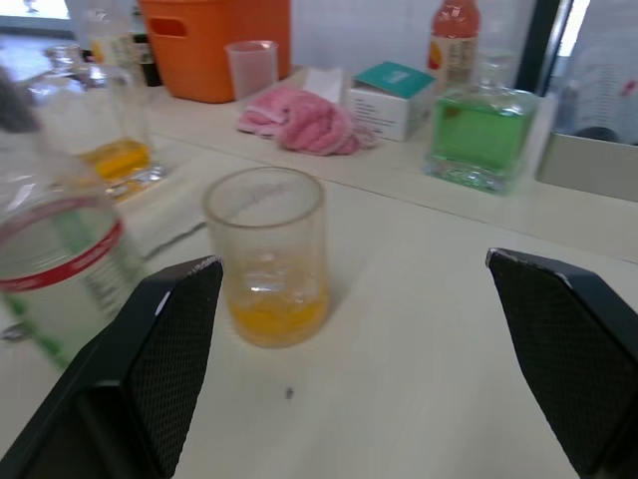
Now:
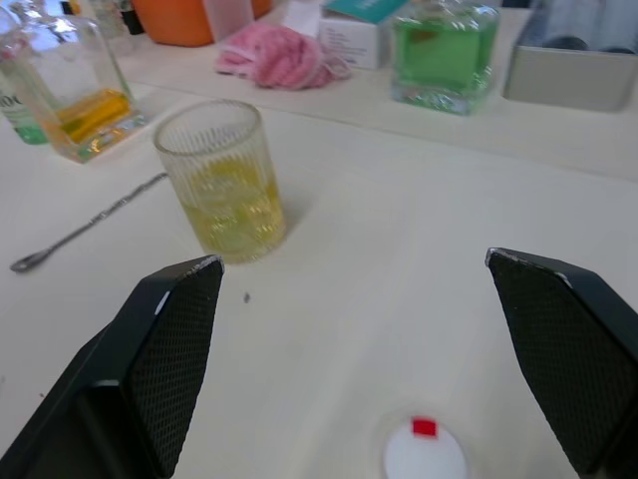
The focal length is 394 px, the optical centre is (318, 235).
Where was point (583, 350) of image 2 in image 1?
on the gripper
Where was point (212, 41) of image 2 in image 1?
[234, 99]
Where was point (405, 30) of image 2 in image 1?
[441, 107]
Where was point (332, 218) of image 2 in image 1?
[377, 299]
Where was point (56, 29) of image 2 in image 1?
[88, 76]
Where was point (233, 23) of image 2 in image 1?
[257, 84]
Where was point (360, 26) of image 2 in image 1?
[389, 99]
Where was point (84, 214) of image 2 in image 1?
hidden
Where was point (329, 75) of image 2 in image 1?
[357, 143]
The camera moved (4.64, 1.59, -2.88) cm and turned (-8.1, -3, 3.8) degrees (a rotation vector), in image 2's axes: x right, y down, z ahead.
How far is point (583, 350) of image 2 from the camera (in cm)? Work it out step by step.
Match in image 1: it moves with the camera, so can't triangulate
Depth ~ 6.7 cm
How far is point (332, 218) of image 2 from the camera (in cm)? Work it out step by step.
Match in image 1: (377, 299)
Lens distortion: small
With the camera's turn undone = (377, 299) rotated by (8.1, 3, -3.8) degrees = (400, 238)
Shift in x = 400 - 332 = 68 px
Pixels from centre = 400 - 318 = 82 px
Depth = (focal length * move right - pixels from centre * move ahead) / shift = (394 * 4.64 - 82 * (-2.88)) / 68 = (1828.16 - (-236.16)) / 68 = 2064.32 / 68 = 30.4 cm
